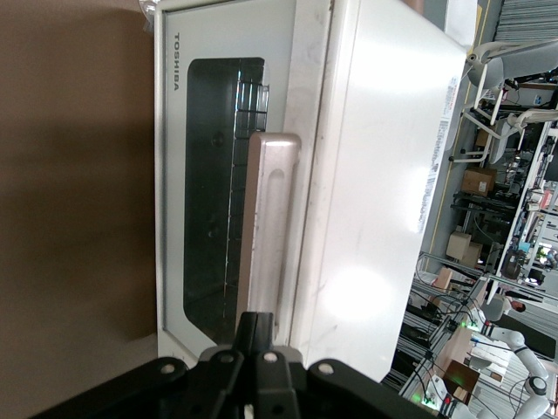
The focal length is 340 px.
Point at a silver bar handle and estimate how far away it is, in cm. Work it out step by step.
Pixel: (266, 227)
Edge pixels: (243, 226), (286, 231)
Apparent size = √((286 − 243)² + (231 − 226)²) = 43 px
True size ≈ 2.5 cm
Depth = focal length × true size ÷ apparent size = 340 × 2.5 ÷ 43 = 19.8 cm
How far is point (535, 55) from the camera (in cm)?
157.3
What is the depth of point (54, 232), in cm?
27.8
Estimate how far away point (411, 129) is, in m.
0.248
